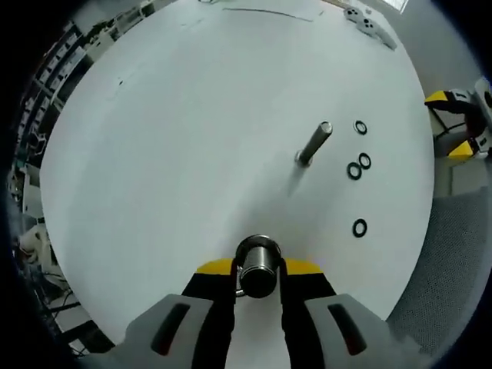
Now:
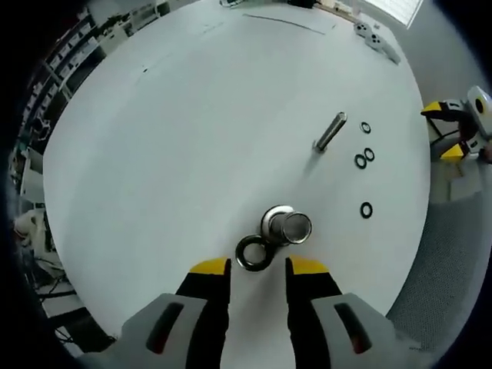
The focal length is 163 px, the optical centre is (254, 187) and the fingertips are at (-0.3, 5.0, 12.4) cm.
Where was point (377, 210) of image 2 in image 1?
[373, 226]
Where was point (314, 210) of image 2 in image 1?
[301, 230]
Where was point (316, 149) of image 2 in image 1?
[299, 163]
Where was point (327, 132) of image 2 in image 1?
[311, 144]
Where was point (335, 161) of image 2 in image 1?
[323, 173]
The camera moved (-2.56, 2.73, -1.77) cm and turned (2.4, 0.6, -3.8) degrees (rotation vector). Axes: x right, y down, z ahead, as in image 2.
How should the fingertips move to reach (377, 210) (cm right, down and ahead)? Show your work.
Same point in image 1: (373, 226)
Lens distortion: too large to triangulate
Depth ~ 15.5 cm
Right of the camera ~ 15.0 cm
Down from the camera ~ 2.8 cm
Offset = (right, down, depth) - fingertips = (15.0, 2.8, 15.5) - (-0.3, 5.0, 12.4) = (15.3, -2.2, 3.1) cm
Between the fingers? no
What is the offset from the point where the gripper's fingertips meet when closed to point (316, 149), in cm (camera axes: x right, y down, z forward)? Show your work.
Same point in image 1: (299, 163)
Lens distortion: too large to triangulate
Depth ~ 17.1 cm
Right of the camera ~ 7.0 cm
Down from the camera ~ -4.2 cm
Offset = (right, down, depth) - fingertips = (7.0, -4.2, 17.1) - (-0.3, 5.0, 12.4) = (7.3, -9.2, 4.7) cm
Between the fingers? no
